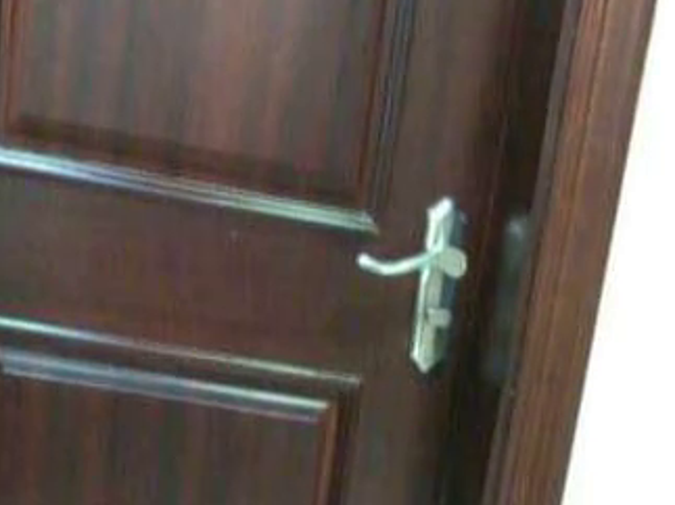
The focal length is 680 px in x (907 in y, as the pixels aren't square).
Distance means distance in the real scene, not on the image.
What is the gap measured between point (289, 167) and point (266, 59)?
0.304 feet

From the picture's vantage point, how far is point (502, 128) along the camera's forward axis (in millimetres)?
816

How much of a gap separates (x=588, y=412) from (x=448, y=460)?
15.9 cm

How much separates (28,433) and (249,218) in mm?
322

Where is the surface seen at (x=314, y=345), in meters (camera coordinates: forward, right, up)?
(0.810, -0.029, -0.083)

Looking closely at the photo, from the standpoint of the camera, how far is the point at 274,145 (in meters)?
0.774

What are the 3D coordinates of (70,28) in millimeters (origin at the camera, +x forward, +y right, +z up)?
(715, -287, 181)

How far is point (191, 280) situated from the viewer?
2.529ft

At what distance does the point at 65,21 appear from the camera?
714mm

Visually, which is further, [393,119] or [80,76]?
[393,119]

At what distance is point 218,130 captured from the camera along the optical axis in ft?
2.493

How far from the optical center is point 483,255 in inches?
32.39

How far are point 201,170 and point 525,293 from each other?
359 millimetres

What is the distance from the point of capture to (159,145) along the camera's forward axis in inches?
29.45

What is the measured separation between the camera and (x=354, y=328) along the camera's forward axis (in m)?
0.818

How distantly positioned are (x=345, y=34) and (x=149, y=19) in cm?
21.4

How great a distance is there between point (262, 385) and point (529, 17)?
424mm

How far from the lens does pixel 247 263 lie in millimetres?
782

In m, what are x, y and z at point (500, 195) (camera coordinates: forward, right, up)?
(0.810, 0.178, 0.046)
